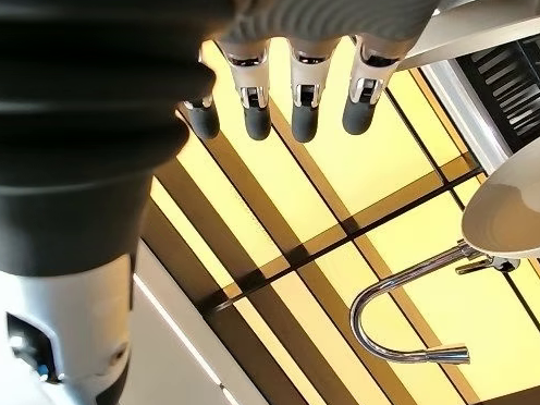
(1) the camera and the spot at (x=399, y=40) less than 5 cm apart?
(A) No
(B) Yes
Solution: (A) No
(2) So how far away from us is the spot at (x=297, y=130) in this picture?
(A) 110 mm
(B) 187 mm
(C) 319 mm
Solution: (B) 187 mm
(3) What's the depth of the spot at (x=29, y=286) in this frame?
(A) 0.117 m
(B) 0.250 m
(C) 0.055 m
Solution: (C) 0.055 m
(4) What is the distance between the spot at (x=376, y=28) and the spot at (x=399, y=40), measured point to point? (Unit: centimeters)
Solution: 1.3 cm
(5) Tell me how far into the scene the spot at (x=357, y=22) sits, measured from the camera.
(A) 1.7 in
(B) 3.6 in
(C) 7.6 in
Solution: (B) 3.6 in
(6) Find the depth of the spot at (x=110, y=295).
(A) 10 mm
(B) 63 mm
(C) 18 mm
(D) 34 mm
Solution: (B) 63 mm
